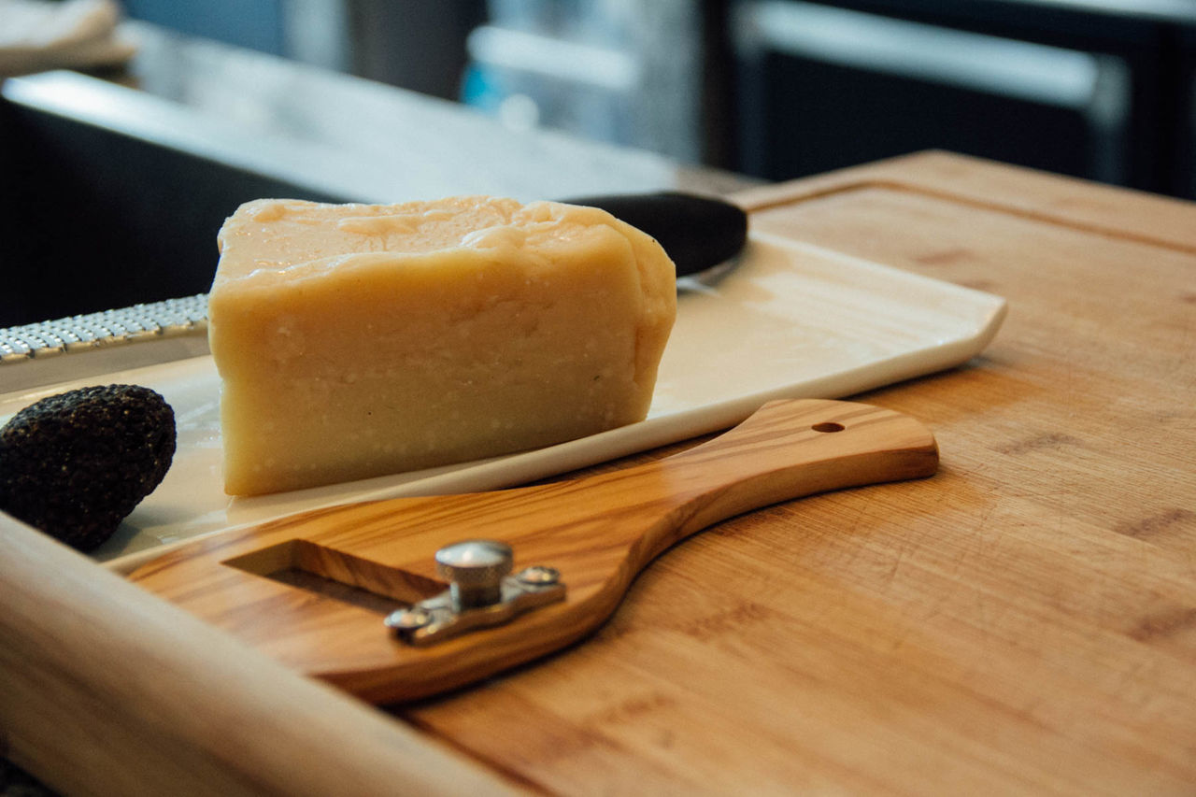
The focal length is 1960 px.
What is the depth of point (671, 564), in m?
0.485
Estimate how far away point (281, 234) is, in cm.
52.6
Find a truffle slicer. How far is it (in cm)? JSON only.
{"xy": [524, 532], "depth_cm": 47.7}
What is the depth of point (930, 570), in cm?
48.1
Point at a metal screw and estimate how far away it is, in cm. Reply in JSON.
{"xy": [474, 571], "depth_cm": 42.6}
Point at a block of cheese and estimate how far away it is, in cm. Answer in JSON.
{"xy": [427, 333], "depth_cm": 50.8}
